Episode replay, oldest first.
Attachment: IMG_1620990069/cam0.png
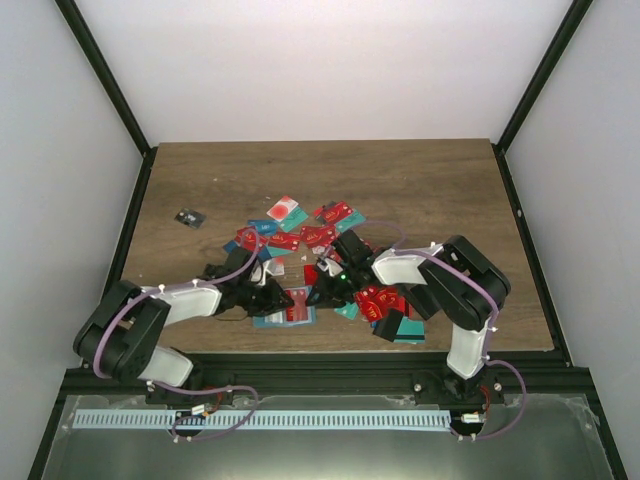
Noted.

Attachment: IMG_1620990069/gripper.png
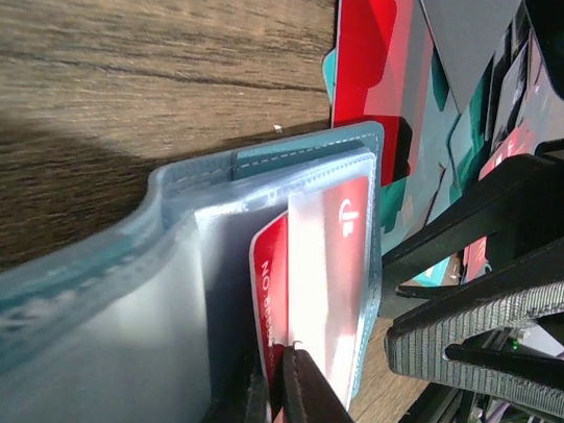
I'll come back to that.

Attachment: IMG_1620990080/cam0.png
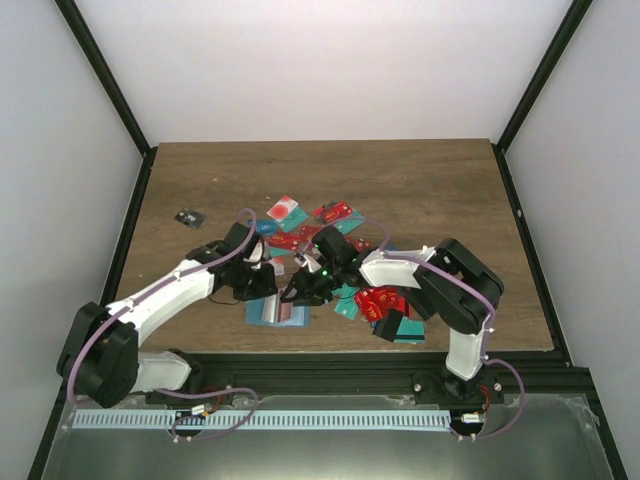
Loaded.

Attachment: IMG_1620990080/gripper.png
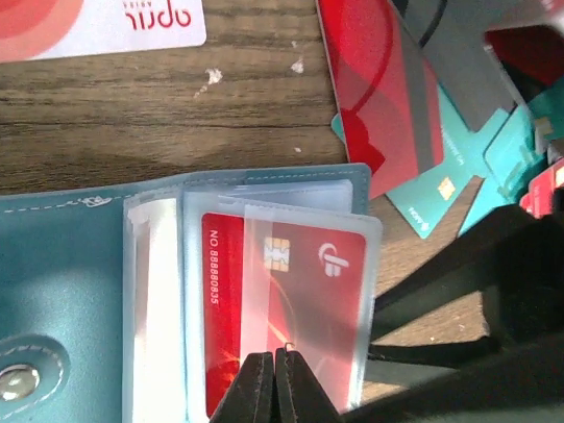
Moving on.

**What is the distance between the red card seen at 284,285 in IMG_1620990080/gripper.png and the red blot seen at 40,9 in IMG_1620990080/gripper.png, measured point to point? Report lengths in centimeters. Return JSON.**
{"estimate_cm": 10.5}

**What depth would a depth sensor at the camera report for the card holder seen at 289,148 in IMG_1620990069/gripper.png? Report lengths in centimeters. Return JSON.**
{"estimate_cm": 9.4}

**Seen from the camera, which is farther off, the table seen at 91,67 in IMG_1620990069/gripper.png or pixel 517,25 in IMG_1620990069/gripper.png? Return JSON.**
{"estimate": "pixel 517,25 in IMG_1620990069/gripper.png"}

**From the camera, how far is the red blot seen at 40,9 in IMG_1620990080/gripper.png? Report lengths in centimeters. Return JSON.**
{"estimate_cm": 11.1}

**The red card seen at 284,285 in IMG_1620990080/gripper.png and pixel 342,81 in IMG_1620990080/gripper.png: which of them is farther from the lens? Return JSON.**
{"estimate": "pixel 342,81 in IMG_1620990080/gripper.png"}

